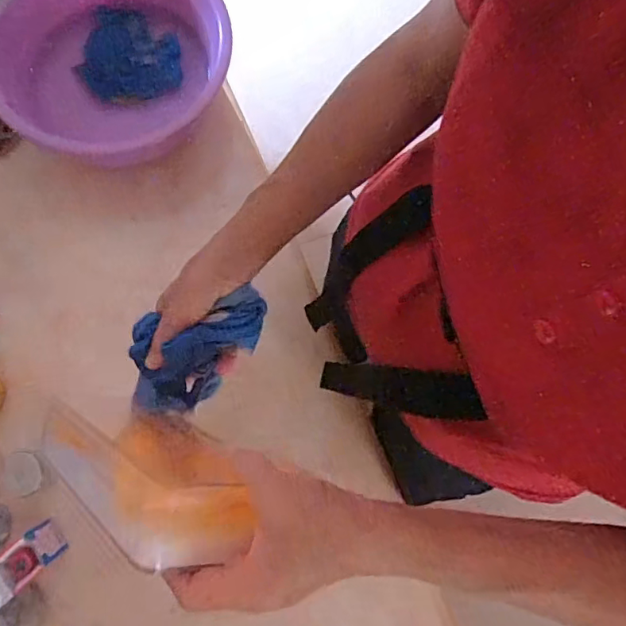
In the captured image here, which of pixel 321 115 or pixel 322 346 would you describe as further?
pixel 322 346

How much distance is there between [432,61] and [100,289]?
0.506 m

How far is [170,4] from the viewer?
688 mm

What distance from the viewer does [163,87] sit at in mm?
746

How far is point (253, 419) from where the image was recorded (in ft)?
2.337

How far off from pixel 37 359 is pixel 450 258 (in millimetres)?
576

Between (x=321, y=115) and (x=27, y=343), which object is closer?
(x=321, y=115)

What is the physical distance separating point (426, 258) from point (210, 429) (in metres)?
0.433

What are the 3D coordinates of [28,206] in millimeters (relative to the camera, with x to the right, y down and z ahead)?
(-417, -156, 700)

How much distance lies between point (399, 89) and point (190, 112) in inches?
17.60

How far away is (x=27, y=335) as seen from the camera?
0.671 meters

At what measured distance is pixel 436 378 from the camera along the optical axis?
0.389 metres

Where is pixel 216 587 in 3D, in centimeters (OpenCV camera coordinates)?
(-5.6, 14.6, 30.1)

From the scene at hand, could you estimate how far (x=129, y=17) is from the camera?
27.18 inches

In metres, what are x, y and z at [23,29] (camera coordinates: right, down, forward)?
(-0.416, -0.410, 0.660)

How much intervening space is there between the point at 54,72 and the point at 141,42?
13.8cm

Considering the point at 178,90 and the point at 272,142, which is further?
the point at 272,142

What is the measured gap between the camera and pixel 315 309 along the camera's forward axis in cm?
59.3

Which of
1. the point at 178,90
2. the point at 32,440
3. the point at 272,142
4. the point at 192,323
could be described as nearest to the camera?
the point at 192,323

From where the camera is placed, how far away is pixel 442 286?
14.37 inches

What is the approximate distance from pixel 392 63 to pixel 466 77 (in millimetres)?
123

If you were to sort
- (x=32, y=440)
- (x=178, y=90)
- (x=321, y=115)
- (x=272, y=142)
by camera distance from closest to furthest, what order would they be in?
(x=321, y=115)
(x=32, y=440)
(x=178, y=90)
(x=272, y=142)

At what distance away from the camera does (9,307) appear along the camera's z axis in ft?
2.138
